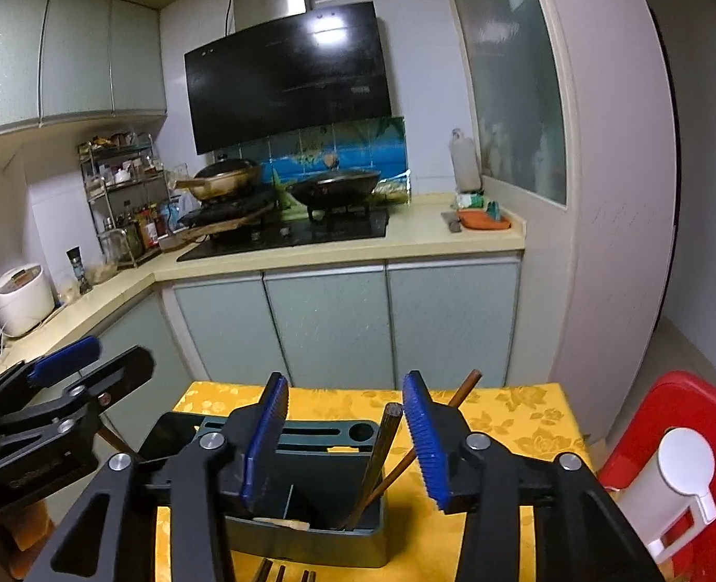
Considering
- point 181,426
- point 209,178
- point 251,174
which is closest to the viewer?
point 181,426

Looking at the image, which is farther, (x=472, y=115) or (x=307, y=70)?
(x=472, y=115)

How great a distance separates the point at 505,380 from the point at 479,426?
0.692 m

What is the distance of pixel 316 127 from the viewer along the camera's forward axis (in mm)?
1231

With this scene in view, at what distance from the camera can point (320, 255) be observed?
0.876 m

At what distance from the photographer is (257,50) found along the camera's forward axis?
98.0 cm

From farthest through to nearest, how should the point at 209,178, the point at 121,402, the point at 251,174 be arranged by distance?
the point at 251,174 > the point at 209,178 > the point at 121,402

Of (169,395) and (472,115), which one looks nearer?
(169,395)

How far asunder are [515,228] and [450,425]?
0.876m

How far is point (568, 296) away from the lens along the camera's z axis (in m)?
0.557

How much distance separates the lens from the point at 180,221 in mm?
1024

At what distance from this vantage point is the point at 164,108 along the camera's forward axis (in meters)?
1.197

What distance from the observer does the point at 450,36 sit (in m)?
0.992

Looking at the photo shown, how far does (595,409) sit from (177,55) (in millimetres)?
2213

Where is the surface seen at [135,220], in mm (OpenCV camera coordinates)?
(-964, -318, 1130)

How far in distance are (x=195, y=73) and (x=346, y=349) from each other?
131.9 cm

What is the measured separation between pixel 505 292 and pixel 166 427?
2.856 feet

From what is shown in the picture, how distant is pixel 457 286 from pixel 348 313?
0.325 m

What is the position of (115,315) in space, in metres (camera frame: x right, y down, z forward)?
(-0.752, 0.070, 0.786)

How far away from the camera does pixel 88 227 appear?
97.8 centimetres

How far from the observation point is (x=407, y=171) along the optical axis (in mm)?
1276

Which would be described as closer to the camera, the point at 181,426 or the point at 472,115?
the point at 181,426

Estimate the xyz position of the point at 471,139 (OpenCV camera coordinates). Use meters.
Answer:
(0.441, -0.587, 1.089)
